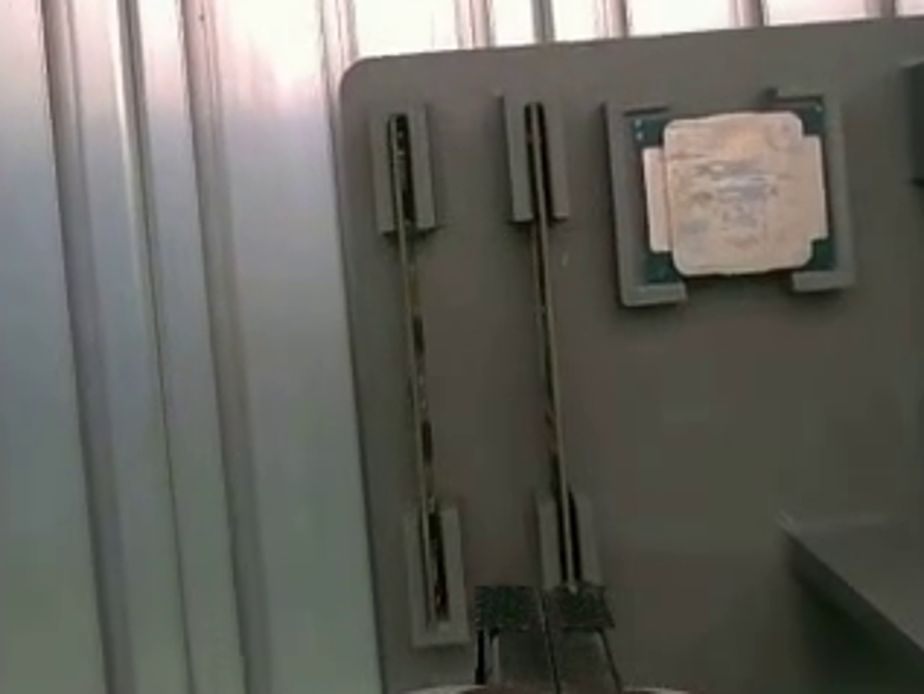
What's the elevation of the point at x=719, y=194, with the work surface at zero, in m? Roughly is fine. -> ~0.02 m
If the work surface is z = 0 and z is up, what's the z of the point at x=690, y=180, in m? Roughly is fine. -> ~0.02 m
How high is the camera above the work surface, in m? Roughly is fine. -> ~0.33 m
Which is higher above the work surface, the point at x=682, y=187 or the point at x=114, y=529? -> the point at x=682, y=187
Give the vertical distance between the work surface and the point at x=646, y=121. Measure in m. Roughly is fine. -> ~0.02 m
